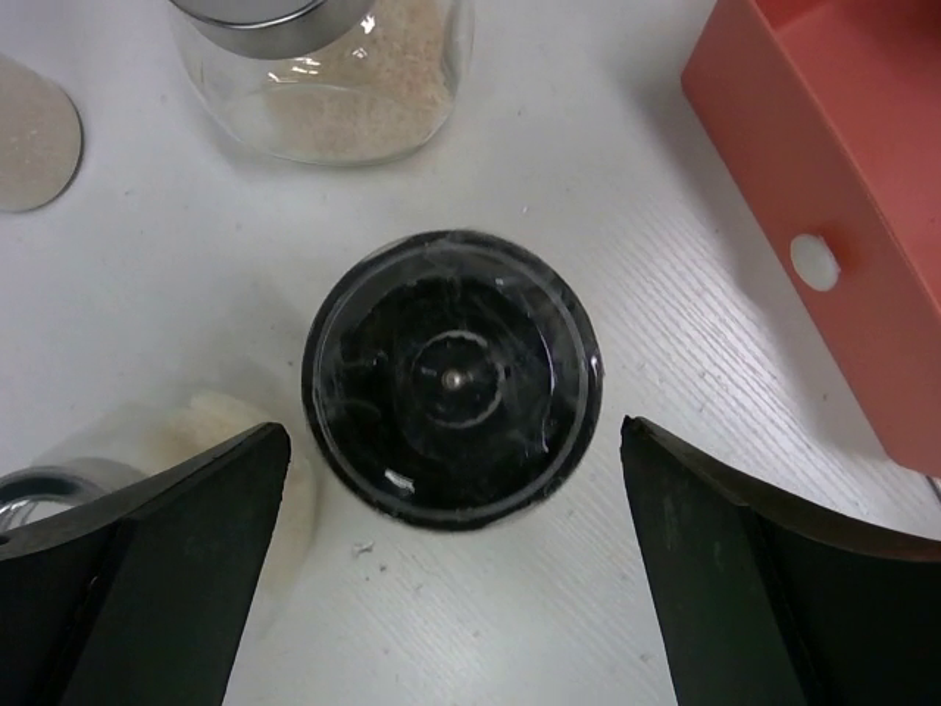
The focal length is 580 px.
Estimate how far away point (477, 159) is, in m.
0.25
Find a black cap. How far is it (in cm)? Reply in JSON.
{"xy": [452, 383], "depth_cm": 12.1}
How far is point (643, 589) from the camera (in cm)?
24.4
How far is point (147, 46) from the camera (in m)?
0.26
